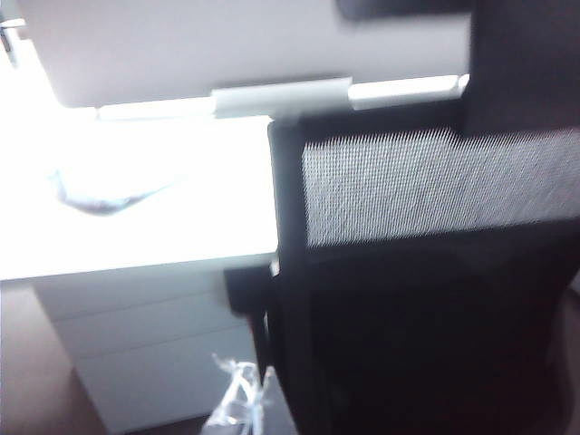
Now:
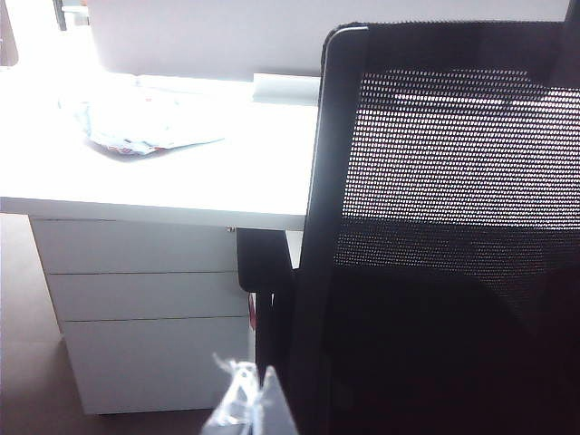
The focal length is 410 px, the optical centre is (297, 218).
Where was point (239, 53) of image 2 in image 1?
[193, 71]
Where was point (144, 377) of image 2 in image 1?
[159, 393]
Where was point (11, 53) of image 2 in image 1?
out of view
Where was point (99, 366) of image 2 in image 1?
[114, 391]
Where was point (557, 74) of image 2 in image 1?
[470, 123]
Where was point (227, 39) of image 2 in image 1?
[180, 60]
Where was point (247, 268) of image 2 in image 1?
[237, 295]
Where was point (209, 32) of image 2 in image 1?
[160, 55]
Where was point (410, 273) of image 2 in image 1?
[379, 286]
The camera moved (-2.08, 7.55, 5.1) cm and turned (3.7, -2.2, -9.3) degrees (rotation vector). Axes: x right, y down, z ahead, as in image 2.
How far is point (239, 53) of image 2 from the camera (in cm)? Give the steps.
In image 1: (193, 71)
Lens distortion: small
Corrected for the turn = (193, 71) rotated by (-3.7, 2.2, 9.3) degrees = (234, 88)
Shift in y = 88 - 53 = 35 px
Pixels from centre = 88 - 218 = -130 px
Depth = (focal length × move down - pixels from centre × move ahead) / shift = (410 × 7.55 - (-130) × 5.1) / 35 = (3095.5 - (-663)) / 35 = 3758.5 / 35 = 107.4 cm
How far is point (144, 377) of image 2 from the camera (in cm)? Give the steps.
In image 1: (159, 393)
Lens distortion: small
Corrected for the turn = (159, 393) rotated by (-3.7, 2.2, 9.3) degrees = (144, 398)
Shift in y = 398 - 377 = 21 px
Pixels from centre = 398 - 218 = 180 px
Depth = (focal length × move down - pixels from centre × move ahead) / shift = (410 × 7.55 - 180 × 5.1) / 21 = (3095.5 - 918) / 21 = 2177.5 / 21 = 103.7 cm
